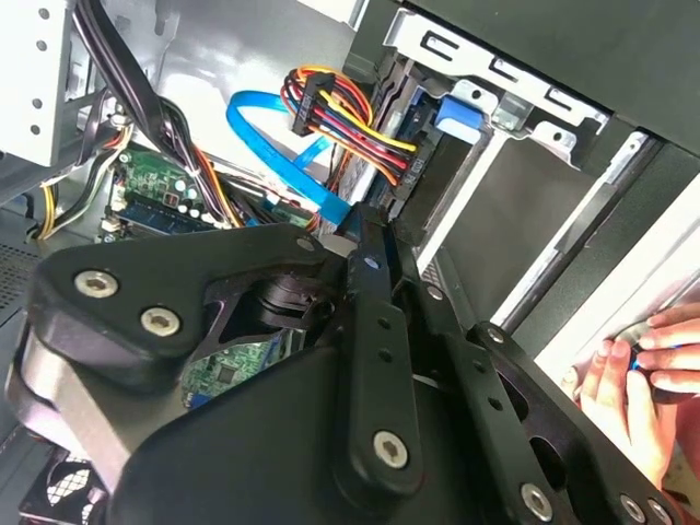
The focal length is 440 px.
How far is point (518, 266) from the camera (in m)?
0.220
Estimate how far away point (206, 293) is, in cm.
8.2
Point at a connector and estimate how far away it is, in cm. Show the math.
Location: (319, 81)
Endpoints: (295, 133), (325, 73)
Apparent size = sqrt((325 - 295)**2 + (133 - 73)**2) = 67 px
Actual size ~ 2.6 cm
Depth = focal length * actual size / apparent size = 440 * 2.6 / 67 = 17.1 cm
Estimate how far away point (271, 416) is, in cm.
6.7
